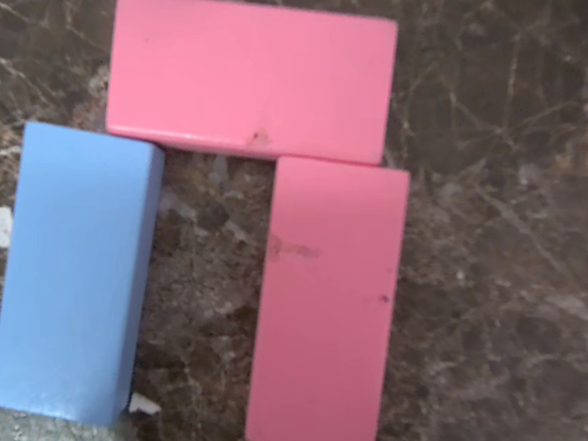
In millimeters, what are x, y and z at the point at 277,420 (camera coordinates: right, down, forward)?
(-4, 42, 101)

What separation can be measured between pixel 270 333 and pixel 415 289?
4.0 centimetres

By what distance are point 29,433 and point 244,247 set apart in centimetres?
7.2

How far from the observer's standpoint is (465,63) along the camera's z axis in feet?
0.392

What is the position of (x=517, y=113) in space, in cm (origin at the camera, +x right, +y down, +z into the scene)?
(5.4, -2.4, 12.0)

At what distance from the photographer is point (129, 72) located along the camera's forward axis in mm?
98

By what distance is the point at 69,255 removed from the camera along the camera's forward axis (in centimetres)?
9.6

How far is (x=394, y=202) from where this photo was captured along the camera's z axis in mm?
103

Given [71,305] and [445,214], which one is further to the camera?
[445,214]

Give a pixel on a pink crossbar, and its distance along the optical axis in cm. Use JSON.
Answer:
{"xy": [251, 75], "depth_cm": 10.0}

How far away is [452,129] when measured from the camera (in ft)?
0.391

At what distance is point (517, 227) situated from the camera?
12.1 cm

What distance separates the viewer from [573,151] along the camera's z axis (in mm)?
122

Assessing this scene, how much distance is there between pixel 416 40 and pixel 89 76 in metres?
0.081

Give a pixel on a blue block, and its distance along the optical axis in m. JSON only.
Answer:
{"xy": [76, 273], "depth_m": 0.097}

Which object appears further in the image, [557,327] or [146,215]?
[557,327]

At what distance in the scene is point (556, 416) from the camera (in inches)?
4.79

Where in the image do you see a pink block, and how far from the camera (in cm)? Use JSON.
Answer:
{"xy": [326, 310], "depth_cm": 10.1}

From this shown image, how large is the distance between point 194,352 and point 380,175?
6.0 cm

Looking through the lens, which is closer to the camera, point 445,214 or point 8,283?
point 8,283
